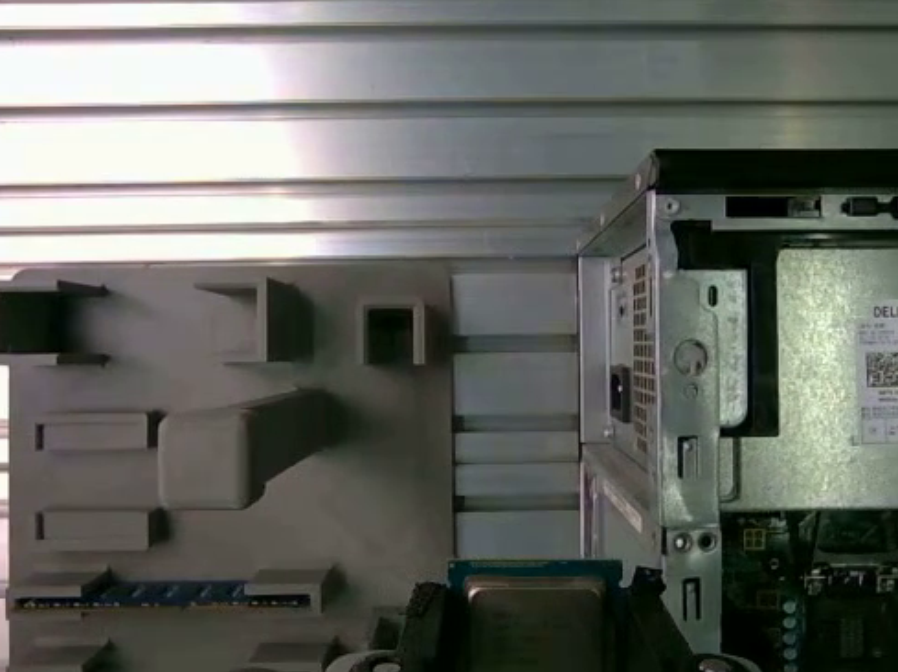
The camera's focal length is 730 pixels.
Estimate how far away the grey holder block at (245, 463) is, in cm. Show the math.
Physical size: about 3.1 cm
Opposite edges: (235, 404), (253, 501)
Apparent size = sqrt((253 - 235)^2 + (501 - 404)^2) = 99 px
Depth = focal length * physical size / apparent size = 730 * 3.1 / 99 = 22.9 cm
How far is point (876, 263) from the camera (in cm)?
21.0
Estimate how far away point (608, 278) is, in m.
0.35
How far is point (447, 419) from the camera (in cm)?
36.1
